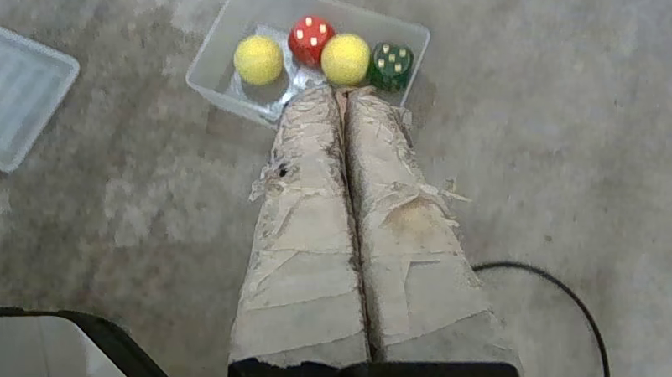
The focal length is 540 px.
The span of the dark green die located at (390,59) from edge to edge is 5 cm.
